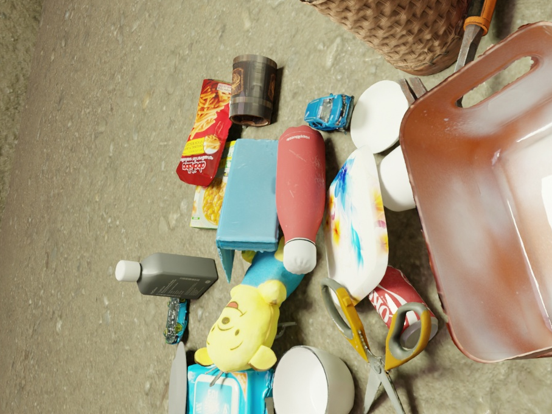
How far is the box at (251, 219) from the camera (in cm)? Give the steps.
Edge pixels: (276, 140), (229, 282)
Physical span across the view ≈ 23.9 cm
Apparent span = √((276 − 229)² + (282 − 140)²) = 150 px
Focal length ≈ 560 px
Depth = focal length × physical span ÷ apparent span = 560 × 23.9 ÷ 150 = 89.2 cm
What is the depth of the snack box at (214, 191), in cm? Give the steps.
Edge pixels: (228, 142), (209, 229)
Physical span across the view ≈ 17.2 cm
Apparent span = √((228 − 209)² + (229 − 142)²) = 89 px
Depth = focal length × physical span ÷ apparent span = 560 × 17.2 ÷ 89 = 108.2 cm
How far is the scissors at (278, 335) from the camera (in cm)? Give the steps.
Edge pixels: (209, 385), (291, 322)
Physical span across the view ≈ 16.1 cm
Apparent span = √((291 − 209)² + (385 − 322)²) = 103 px
Depth = focal length × physical span ÷ apparent span = 560 × 16.1 ÷ 103 = 87.5 cm
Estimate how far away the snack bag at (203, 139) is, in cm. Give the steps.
Edge pixels: (224, 81), (192, 184)
Physical span across the view ≈ 21.0 cm
Apparent span = √((224 − 192)² + (184 − 81)²) = 108 px
Depth = focal length × physical span ÷ apparent span = 560 × 21.0 ÷ 108 = 108.9 cm
